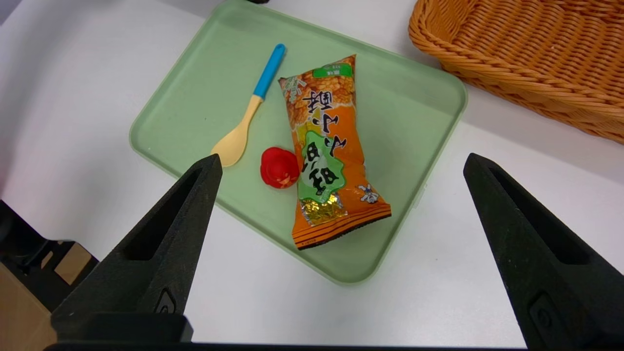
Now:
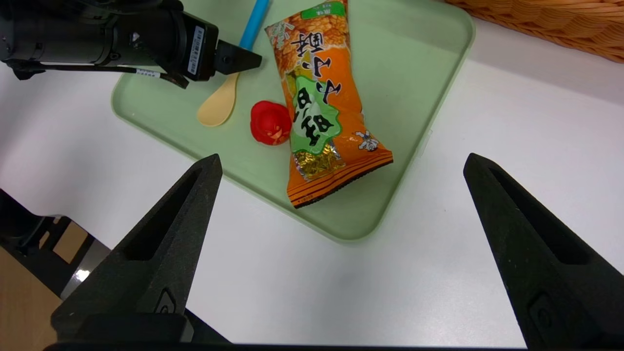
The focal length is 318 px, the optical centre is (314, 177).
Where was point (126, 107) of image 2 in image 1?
[143, 140]
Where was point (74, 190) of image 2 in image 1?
[86, 217]
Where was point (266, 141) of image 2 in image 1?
[274, 184]
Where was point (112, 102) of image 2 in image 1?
[130, 135]
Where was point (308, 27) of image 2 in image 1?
[319, 85]
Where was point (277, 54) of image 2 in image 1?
[289, 106]
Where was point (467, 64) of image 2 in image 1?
[462, 126]
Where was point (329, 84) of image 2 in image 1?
[336, 139]
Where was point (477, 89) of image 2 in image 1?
[468, 149]
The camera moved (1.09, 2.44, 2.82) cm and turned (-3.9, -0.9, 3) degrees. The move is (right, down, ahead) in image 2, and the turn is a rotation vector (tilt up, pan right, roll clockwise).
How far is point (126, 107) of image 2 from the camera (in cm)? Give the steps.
Match in image 1: (143, 140)
Lens distortion: small
With the camera's turn undone = (143, 140) rotated by (3.9, 0.9, -3) degrees = (146, 127)
Disparity in x = 146 - 126 = 20 px
Pixels from centre = 146 - 314 = -168 px
Depth = (focal length × move right - pixels from centre × move ahead) / disparity = (318 × 1.09 - (-168) × 2.82) / 20 = (346.62 - (-473.76)) / 20 = 820.38 / 20 = 41.0 cm
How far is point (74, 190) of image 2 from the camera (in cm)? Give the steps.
Match in image 1: (86, 217)
Lens distortion: small
With the camera's turn undone = (86, 217) rotated by (3.9, 0.9, -3) degrees = (97, 206)
Disparity in x = 97 - 74 = 23 px
Pixels from centre = 97 - 314 = -217 px
Depth = (focal length × move right - pixels from centre × move ahead) / disparity = (318 × 1.09 - (-217) × 2.82) / 23 = (346.62 - (-611.94)) / 23 = 958.56 / 23 = 41.7 cm
